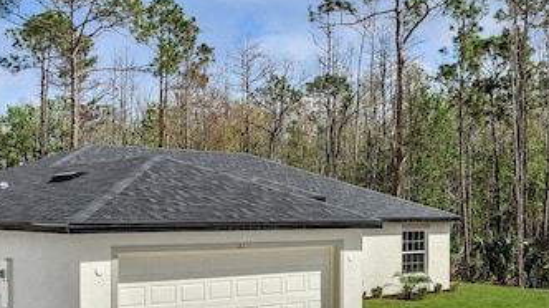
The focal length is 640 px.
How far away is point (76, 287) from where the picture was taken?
852 centimetres

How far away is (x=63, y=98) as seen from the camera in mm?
38052

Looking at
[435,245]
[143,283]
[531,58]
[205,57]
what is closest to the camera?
[143,283]

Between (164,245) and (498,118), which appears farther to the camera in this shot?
(498,118)

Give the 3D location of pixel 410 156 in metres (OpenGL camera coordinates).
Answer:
(7.55, -0.15, -35.38)

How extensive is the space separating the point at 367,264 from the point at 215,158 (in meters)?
6.00

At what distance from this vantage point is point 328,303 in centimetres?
1118

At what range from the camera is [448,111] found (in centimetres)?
3535

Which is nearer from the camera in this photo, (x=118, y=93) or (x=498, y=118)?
(x=498, y=118)

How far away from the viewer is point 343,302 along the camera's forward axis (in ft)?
36.1

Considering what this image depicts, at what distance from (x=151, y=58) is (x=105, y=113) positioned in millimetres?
10750

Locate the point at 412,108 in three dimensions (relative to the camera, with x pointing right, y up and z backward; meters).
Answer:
(7.68, 2.51, -35.75)

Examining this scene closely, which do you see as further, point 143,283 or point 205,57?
point 205,57

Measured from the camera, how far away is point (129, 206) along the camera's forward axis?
31.4 feet

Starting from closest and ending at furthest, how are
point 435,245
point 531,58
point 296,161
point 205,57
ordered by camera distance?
1. point 435,245
2. point 531,58
3. point 205,57
4. point 296,161

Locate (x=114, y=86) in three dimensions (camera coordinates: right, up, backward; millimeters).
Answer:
(-10064, 4185, -41791)

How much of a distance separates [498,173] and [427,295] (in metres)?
16.9

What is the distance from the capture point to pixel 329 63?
116 feet

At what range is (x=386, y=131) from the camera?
36.1 meters

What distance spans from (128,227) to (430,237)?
1267 centimetres

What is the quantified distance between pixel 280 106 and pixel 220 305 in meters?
27.6

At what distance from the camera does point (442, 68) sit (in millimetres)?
29820

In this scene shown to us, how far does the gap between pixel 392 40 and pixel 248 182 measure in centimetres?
2282
